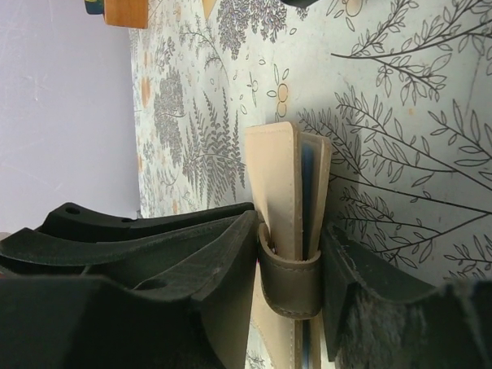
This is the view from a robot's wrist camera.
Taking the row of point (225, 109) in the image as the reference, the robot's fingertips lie below it.
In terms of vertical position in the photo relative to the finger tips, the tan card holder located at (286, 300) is further down.
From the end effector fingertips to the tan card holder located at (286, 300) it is 3.4 centimetres.
